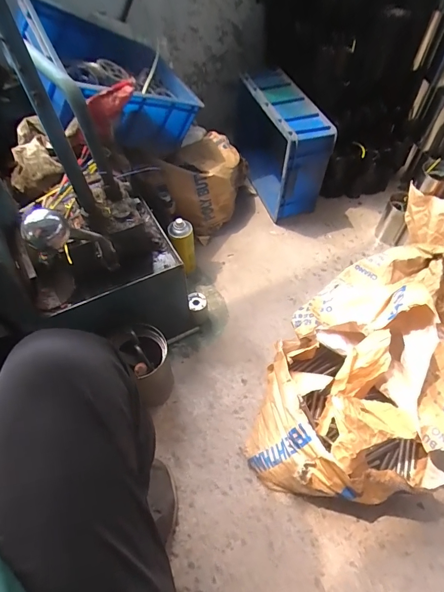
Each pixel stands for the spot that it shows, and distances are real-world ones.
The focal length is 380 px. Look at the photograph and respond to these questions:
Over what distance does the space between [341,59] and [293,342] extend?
81.9cm

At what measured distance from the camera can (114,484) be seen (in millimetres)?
408

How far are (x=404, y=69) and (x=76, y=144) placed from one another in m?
0.961

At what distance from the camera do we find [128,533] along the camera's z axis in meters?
0.398

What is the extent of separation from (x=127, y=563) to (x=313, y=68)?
1.212 meters

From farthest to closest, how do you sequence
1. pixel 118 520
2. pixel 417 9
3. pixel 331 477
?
pixel 417 9 → pixel 331 477 → pixel 118 520

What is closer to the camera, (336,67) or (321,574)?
(321,574)

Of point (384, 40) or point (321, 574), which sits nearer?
point (321, 574)

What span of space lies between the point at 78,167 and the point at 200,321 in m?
0.466

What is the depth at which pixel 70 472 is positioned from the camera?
0.395 m

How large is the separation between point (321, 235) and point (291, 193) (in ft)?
0.526

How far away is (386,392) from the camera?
0.715 metres

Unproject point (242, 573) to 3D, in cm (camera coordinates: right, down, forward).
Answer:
(3.6, 50.7, 68.9)

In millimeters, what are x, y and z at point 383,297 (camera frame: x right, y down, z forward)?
(339, 3, 792)

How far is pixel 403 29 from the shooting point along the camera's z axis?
1036 mm

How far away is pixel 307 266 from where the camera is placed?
1090 mm

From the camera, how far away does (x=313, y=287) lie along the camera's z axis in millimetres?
1049

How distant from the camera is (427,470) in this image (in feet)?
2.222

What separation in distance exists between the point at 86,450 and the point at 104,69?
876 millimetres

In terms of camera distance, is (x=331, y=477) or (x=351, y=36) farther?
(x=351, y=36)

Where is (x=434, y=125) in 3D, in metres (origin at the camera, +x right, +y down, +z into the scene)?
(0.626, -0.501, 1.111)

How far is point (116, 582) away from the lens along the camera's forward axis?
369mm

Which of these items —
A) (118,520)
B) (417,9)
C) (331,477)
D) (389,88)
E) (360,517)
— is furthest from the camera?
(389,88)
